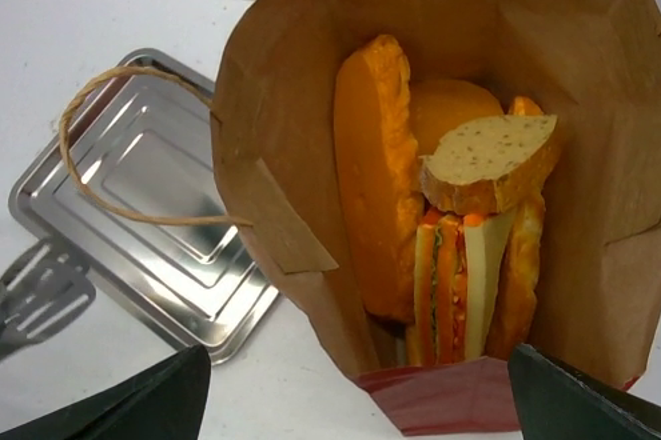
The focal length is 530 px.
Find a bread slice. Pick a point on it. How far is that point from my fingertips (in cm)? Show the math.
Where the fingertips would meet: at (358, 330), depth: about 14.9 cm
Bread slice: at (490, 162), depth: about 34.3 cm
Forward = object depth - fingertip depth = 34.3 - 14.9 = 19.4 cm
Right of the fingertips: about 8.5 cm
Down from the fingertips: about -8.7 cm
Straight-line distance = sqrt(forward^2 + right^2 + down^2) = sqrt(19.4^2 + 8.5^2 + (-8.7)^2) = 22.9 cm
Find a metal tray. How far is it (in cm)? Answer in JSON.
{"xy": [190, 282], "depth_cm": 54.6}
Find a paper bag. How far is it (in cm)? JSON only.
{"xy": [546, 19], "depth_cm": 35.3}
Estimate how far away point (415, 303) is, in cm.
39.0
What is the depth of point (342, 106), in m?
0.424
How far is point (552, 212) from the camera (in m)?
0.432
